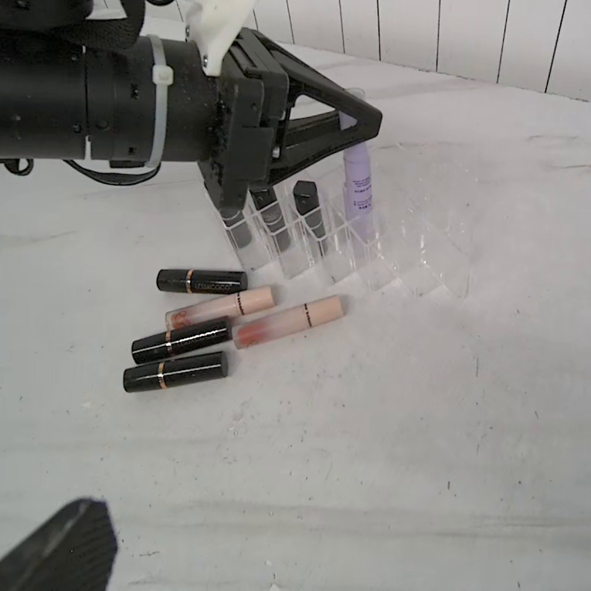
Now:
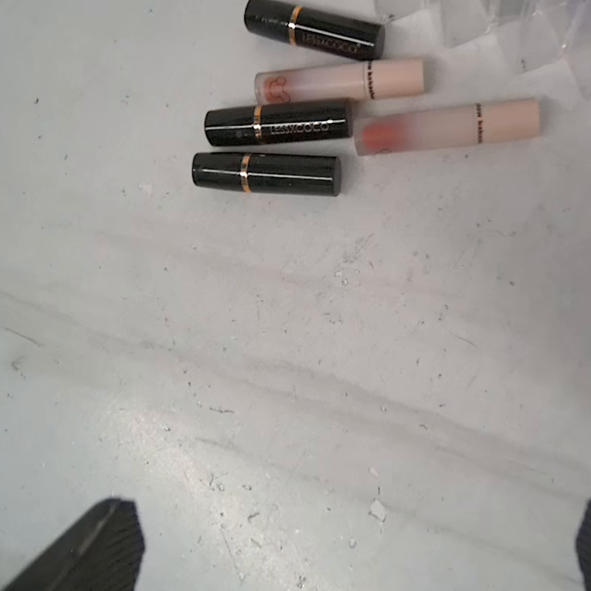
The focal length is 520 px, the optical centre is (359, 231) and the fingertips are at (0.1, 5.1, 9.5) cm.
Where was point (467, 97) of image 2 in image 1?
[299, 302]
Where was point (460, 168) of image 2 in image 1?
[301, 344]
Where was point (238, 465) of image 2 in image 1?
out of view
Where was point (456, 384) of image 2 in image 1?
[318, 480]
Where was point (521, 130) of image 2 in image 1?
[333, 314]
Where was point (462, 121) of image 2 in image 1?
[297, 316]
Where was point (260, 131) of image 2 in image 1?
[171, 346]
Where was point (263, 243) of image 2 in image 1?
[175, 421]
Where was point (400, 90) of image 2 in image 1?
[259, 306]
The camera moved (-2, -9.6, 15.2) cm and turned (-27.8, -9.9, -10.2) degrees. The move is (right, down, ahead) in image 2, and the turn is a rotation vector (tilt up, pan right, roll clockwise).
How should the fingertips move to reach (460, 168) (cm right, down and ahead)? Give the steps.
Same point in image 1: (301, 344)
Lens distortion: small, but non-square pixels can throw off triangulation
Estimated depth: about 27.2 cm
Right of the camera: about 5.3 cm
Down from the camera: about -3.0 cm
Offset = (right, down, depth) - fingertips = (5.3, -3.0, 27.2) - (0.1, 5.1, 9.5) = (5.2, -8.1, 17.7) cm
Between the fingers? no
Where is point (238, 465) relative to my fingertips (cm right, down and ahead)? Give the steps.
Same point in image 1: out of view, so can't triangulate
Estimated depth: about 26.0 cm
Right of the camera: about -6.1 cm
Down from the camera: about 10.9 cm
Offset = (right, down, depth) - fingertips = (-6.1, 10.9, 26.0) - (0.1, 5.1, 9.5) = (-6.2, 5.8, 16.5) cm
Between the fingers? no
